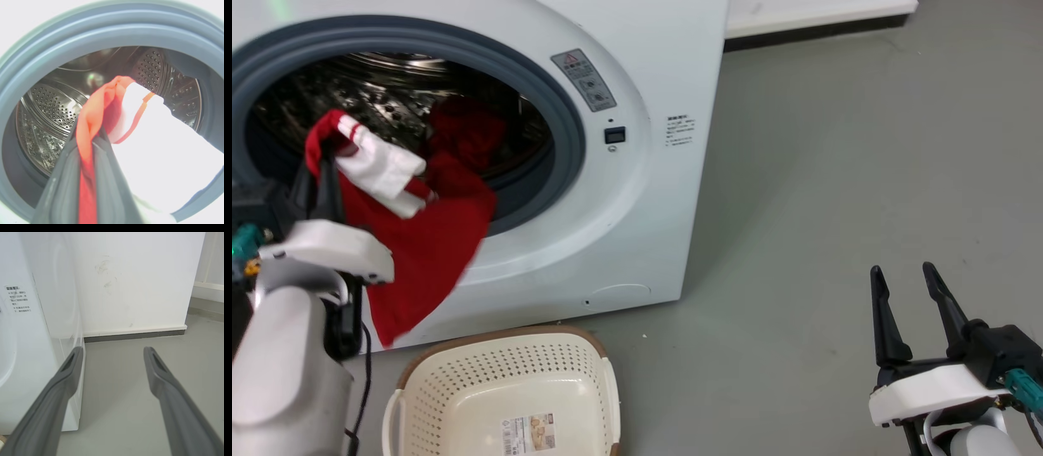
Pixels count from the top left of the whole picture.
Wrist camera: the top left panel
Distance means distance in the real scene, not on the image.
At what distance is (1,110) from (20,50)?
67 mm

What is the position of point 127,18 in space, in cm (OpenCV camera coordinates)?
(1.3, -7.5, 12.3)

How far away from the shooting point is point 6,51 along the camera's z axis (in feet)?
0.397

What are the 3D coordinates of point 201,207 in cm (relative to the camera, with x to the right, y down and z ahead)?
(14.1, 15.2, 26.0)

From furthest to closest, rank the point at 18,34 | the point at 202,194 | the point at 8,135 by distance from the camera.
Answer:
the point at 202,194, the point at 8,135, the point at 18,34

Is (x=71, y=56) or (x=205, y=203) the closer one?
(x=71, y=56)

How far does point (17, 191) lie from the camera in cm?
20.1

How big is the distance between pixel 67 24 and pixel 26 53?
4.4 cm

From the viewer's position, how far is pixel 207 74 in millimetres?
204

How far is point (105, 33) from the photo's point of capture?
12.6cm

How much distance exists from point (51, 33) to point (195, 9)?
0.120 metres

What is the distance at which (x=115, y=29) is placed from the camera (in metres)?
0.125

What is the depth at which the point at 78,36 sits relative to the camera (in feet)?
0.406

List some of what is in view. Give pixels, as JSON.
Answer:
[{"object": "perforated drum", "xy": [44, 115]}, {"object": "clothes", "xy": [96, 102]}]

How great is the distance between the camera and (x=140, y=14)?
12.3 cm

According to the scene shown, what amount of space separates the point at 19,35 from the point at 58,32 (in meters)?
0.034

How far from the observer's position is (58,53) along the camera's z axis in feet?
0.418

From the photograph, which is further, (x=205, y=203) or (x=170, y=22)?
(x=205, y=203)
